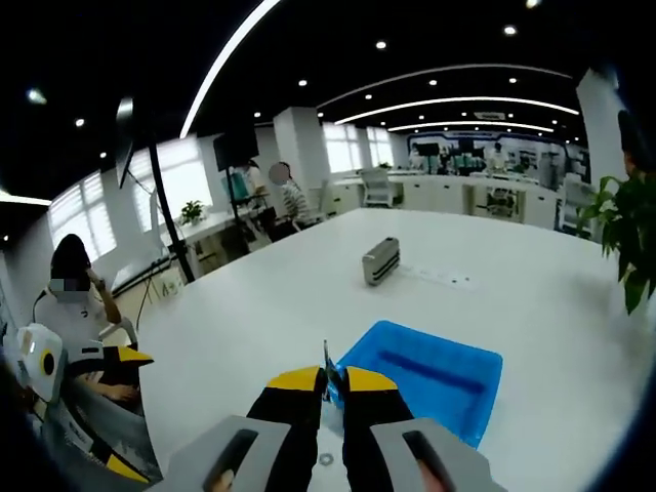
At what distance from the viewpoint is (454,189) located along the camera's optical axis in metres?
2.09

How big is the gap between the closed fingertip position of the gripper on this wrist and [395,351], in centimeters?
16.6

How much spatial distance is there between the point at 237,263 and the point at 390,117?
6.55 m

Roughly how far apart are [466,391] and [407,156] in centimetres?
717.3

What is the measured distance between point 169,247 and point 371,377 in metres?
0.93

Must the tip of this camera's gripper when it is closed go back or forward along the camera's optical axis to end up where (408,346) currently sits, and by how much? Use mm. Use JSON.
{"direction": "forward", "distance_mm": 118}

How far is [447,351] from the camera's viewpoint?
0.21m

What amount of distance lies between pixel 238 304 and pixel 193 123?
4.53 meters

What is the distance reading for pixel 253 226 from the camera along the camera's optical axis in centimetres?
220.5

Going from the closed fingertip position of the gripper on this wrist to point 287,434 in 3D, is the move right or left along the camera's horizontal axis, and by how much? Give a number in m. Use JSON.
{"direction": "left", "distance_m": 0.017}

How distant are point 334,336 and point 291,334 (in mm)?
74

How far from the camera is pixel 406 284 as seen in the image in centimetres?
42.3

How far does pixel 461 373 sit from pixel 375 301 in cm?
21.3

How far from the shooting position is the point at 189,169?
345.9 cm

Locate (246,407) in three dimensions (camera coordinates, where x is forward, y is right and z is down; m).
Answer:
(0.217, -0.107, 0.186)

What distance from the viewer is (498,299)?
1.008 ft

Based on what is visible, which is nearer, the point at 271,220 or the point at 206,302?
the point at 206,302

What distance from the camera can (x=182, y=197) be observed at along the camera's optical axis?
11.482 ft

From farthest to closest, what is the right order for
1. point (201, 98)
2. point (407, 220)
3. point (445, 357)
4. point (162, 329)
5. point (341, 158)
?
point (341, 158) > point (201, 98) > point (407, 220) > point (162, 329) > point (445, 357)

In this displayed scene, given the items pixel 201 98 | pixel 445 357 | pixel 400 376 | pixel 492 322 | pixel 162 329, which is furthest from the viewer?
pixel 201 98

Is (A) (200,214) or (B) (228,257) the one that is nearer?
(B) (228,257)

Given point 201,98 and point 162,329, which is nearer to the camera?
point 162,329

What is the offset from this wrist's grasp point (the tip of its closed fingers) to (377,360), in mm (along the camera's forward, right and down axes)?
(137, 59, 69)

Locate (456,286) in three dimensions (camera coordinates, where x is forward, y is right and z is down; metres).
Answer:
(0.377, 0.250, 0.048)

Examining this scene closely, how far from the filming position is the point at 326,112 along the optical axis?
4400 mm

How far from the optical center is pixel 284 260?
653 millimetres

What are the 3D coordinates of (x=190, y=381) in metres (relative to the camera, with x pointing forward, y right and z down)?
(0.254, -0.224, 0.191)
